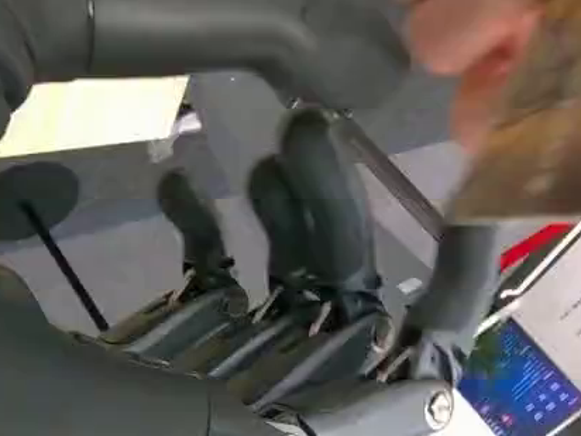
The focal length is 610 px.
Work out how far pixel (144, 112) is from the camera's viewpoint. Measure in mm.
636 millimetres.
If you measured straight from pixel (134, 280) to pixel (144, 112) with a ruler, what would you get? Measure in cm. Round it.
182 centimetres.
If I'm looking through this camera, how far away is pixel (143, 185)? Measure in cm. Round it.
206 centimetres.
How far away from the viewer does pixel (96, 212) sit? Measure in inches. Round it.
80 inches.
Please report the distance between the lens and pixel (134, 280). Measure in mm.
2379 millimetres.
